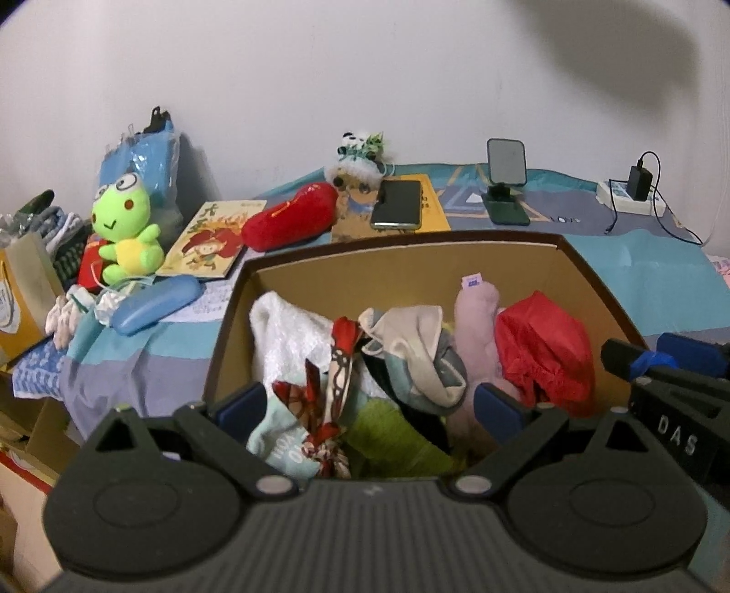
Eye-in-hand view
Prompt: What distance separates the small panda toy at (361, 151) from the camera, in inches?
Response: 21.7 inches

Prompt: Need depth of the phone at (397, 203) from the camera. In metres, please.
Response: 0.531 metres

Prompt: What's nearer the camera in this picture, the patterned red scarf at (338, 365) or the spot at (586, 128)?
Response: The patterned red scarf at (338, 365)

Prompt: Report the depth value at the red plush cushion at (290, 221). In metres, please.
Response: 0.476 metres

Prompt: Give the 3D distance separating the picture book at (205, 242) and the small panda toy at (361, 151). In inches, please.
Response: 12.0 inches

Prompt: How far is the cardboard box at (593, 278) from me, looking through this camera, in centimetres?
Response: 25.2 centimetres

